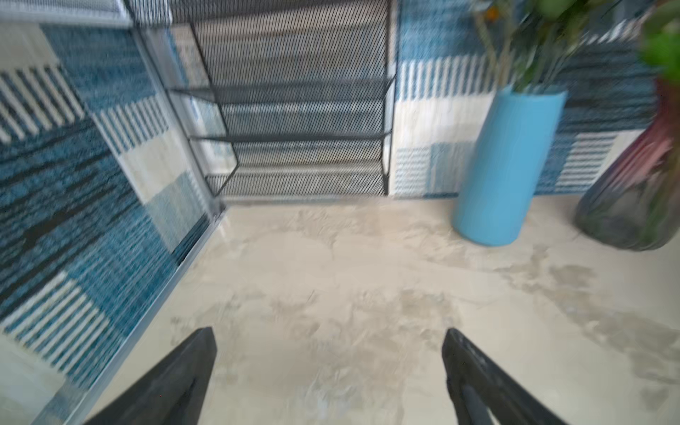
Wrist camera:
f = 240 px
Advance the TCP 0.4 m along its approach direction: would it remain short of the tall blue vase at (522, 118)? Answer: No.
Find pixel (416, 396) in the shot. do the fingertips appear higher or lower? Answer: Higher.
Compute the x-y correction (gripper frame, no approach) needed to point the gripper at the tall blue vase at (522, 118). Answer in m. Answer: Right 0.25 m, up 0.05 m.
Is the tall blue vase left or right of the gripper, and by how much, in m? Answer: Right 0.25 m.
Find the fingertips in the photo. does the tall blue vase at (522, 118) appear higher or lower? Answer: Higher.
